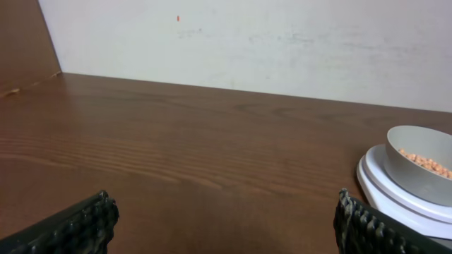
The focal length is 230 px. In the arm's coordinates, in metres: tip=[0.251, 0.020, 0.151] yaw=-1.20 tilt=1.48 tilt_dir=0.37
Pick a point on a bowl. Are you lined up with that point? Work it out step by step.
Bowl: at (422, 141)
Going straight down, the gripper lands: below the image
Gap right in the image ≈ 0.287 m
Gap up in the image ≈ 0.207 m
Image right, in the arm's axes = (cos(yaw), sin(yaw)) = (cos(-1.20), sin(-1.20)) = (0.362, -0.932)
Image up, in the arm's axes = (-sin(yaw), cos(yaw)) = (0.932, 0.362)
Move = gap right × image right + gap up × image up = 0.287 × (0.362, -0.932) + 0.207 × (0.932, 0.362) = (0.297, -0.193) m
New position = tip + move = (0.251, 0.020) + (0.297, -0.193) = (0.548, -0.173) m
Length of the move = √(0.297² + (-0.193)²) = 0.354 m
Lined up (within 0.02 m)? 0.354 ≥ 0.02, so no
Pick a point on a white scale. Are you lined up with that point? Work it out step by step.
White scale: at (422, 215)
Going straight down, the gripper lands: below the image
Gap right in the image ≈ 0.236 m
Gap up in the image ≈ 0.111 m
Image right, in the arm's axes = (cos(yaw), sin(yaw)) = (cos(-1.20), sin(-1.20)) = (0.362, -0.932)
Image up, in the arm's axes = (-sin(yaw), cos(yaw)) = (0.932, 0.362)
Move = gap right × image right + gap up × image up = 0.236 × (0.362, -0.932) + 0.111 × (0.932, 0.362) = (0.189, -0.180) m
New position = tip + move = (0.251, 0.020) + (0.189, -0.180) = (0.440, -0.160) m
Length of the move = √(0.189² + (-0.180)²) = 0.261 m
Lined up (within 0.02 m)? 0.261 ≥ 0.02, so no
